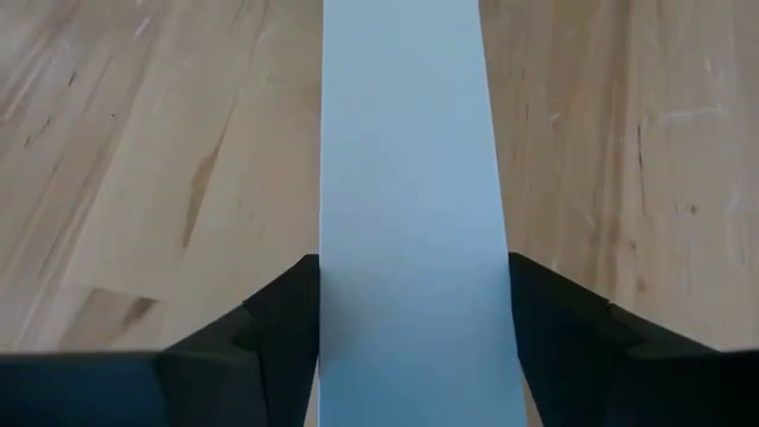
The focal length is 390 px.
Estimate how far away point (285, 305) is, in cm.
7.3
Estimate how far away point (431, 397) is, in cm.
8.6
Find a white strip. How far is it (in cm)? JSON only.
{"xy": [420, 368], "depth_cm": 8.7}
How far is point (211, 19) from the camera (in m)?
0.181
